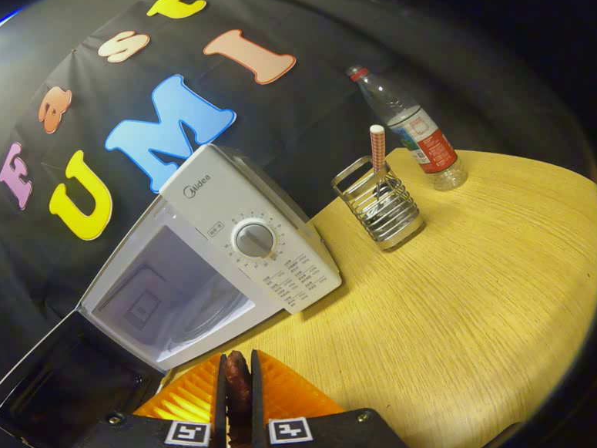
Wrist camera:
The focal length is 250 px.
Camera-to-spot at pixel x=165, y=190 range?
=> Approx. 22.1 centimeters.
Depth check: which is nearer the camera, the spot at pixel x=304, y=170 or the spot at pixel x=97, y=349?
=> The spot at pixel x=97, y=349.
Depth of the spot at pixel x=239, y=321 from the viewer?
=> Approx. 29.5 centimeters.
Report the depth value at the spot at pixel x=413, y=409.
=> Approx. 11.2 centimeters.
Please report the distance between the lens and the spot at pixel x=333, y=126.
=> Approx. 61.1 centimeters.
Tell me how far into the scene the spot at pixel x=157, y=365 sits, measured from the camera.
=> Approx. 30.9 centimeters.
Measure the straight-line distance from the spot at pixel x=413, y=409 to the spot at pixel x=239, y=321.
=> Approx. 24.4 centimeters.
